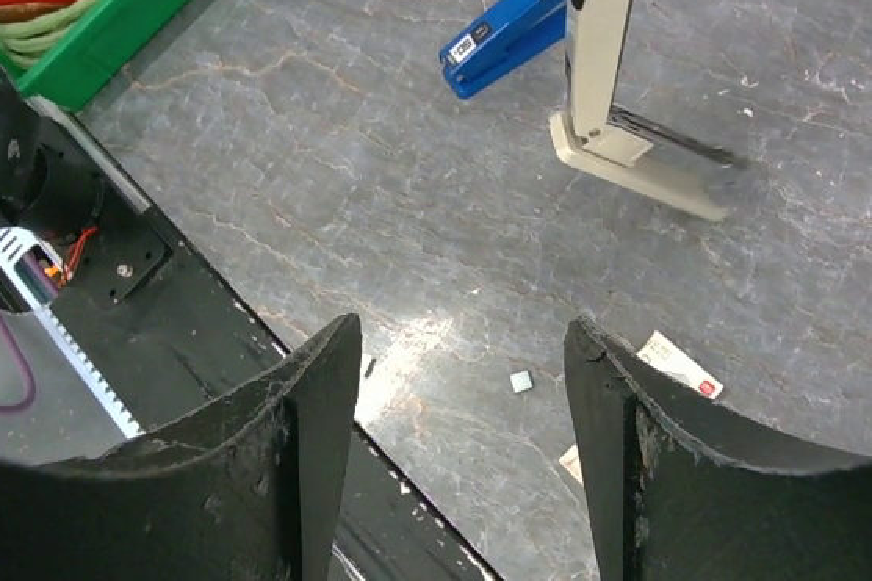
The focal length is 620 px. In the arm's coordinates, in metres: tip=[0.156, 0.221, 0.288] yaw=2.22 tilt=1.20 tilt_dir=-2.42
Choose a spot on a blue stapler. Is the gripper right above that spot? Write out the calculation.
Blue stapler: pixel (525, 21)
Spot straight below the gripper: (541, 405)
Gap right in the picture ≈ 0.004 m
Gap up in the picture ≈ 0.271 m
Picture right, in the arm's axes = (cos(yaw), sin(yaw)) = (cos(2.22), sin(2.22)) = (-0.605, 0.797)
Picture up, in the arm's axes = (-sin(yaw), cos(yaw)) = (-0.797, -0.605)
Move = gap right * picture right + gap up * picture up = 0.004 * (-0.605, 0.797) + 0.271 * (-0.797, -0.605) = (-0.218, -0.161) m
Target = tip + move = (0.156, 0.221) + (-0.218, -0.161) = (-0.062, 0.060) m
Length of the move = sqrt((-0.218)^2 + (-0.161)^2) = 0.271 m
Lined up (within 0.02 m)? 0.271 >= 0.02, so no
